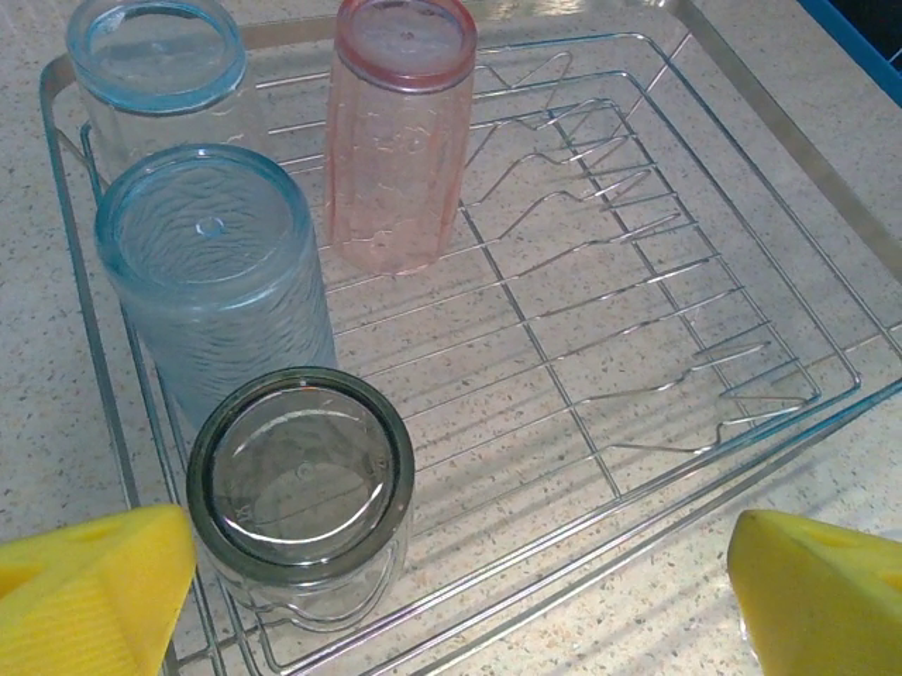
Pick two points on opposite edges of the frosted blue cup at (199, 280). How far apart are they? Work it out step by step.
Real size ≈ 6.4 cm
Endpoints: (128, 314), (313, 228)
Size in pixels = √((313 − 128)² + (314 − 228)²) = 204 px
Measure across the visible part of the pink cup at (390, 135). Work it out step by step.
Real size ≈ 6.8 cm
Endpoints: (327, 130), (467, 141)
Size in pixels = √((467 − 327)² + (141 − 130)²) = 140 px
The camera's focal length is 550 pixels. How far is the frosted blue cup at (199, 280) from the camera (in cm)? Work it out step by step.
Depth = focal length × real size / size in pixels = 550 × 6.4 / 204 = 17.3 cm
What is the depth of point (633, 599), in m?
0.307
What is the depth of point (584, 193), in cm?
43.4
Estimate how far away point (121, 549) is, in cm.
7.6
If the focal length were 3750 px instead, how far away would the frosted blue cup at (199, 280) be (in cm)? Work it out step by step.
Depth = focal length × real size / size in pixels = 3750 × 6.4 / 204 = 117.6 cm
